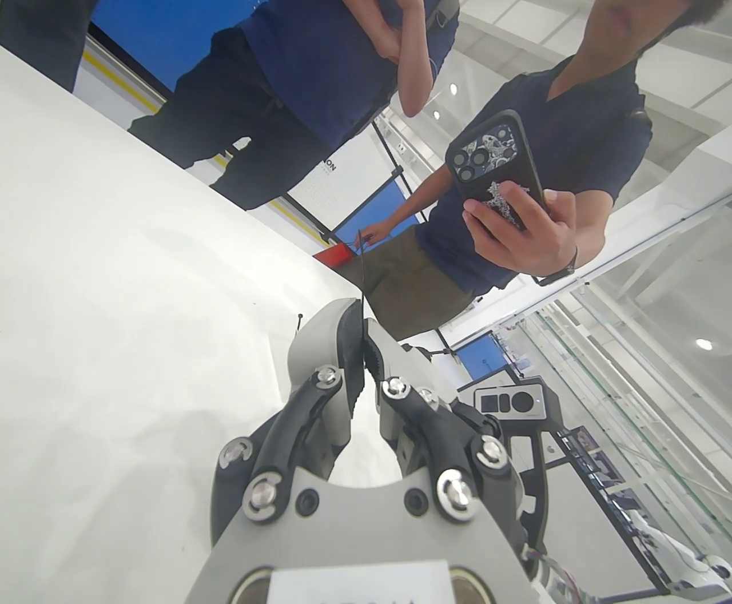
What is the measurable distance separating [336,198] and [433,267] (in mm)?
1912

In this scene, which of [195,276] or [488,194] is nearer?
[488,194]

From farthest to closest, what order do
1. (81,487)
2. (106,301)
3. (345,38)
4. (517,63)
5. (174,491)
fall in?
(517,63) > (345,38) > (106,301) > (174,491) > (81,487)

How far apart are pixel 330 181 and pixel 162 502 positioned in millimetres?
2451

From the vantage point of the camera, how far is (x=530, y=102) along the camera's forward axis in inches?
21.60

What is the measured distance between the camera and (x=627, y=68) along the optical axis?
18.16 inches

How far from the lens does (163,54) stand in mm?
1398

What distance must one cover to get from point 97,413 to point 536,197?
1.193ft

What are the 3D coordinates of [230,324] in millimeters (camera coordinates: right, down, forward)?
(-138, 13, 287)

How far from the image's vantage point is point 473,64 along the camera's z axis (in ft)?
10.74

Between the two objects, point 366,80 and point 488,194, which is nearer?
point 488,194

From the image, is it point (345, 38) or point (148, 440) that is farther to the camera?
point (345, 38)

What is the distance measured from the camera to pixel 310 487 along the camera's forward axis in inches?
2.50

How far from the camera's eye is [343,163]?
2170 mm

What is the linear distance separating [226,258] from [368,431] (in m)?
0.31

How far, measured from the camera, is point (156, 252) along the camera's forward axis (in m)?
0.25

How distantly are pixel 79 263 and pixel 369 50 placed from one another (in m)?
0.73

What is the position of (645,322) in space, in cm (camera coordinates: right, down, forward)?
(351.4, 13.2, 307.5)

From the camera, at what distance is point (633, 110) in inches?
18.49

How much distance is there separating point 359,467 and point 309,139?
0.79 meters

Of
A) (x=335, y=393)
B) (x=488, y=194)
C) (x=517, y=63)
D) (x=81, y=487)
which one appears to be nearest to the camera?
(x=335, y=393)

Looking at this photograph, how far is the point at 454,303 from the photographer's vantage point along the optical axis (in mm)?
798

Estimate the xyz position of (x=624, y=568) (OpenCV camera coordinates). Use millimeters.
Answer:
(678, 654, 590)
